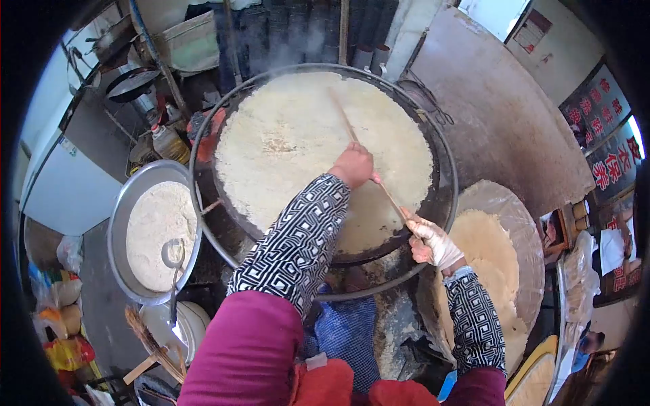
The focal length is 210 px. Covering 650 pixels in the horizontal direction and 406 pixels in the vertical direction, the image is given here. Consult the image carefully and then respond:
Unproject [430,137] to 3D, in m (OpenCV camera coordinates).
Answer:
(0.323, -0.241, 0.594)

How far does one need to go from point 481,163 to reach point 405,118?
2.138 ft

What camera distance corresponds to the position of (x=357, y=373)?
1.219 ft

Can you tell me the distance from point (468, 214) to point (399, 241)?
1.678 feet

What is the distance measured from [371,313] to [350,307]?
0.254 ft

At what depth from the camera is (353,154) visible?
431 mm

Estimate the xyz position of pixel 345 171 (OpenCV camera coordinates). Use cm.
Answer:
(2.9, -7.6, 40.3)

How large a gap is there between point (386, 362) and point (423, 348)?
0.634 feet

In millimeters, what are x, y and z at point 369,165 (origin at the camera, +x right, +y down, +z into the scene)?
(83, -100, 441)

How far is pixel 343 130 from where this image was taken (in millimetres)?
538

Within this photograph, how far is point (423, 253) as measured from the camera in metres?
0.394

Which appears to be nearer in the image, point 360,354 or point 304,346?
point 360,354

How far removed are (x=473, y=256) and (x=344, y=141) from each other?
68.0cm

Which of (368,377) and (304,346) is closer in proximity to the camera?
(368,377)

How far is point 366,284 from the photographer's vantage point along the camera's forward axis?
92.5cm

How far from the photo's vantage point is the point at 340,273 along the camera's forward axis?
0.906 metres

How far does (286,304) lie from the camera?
0.676 ft

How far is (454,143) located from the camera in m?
0.984

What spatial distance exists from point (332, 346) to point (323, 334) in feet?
0.147

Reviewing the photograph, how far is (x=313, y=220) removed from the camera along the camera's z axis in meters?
0.306
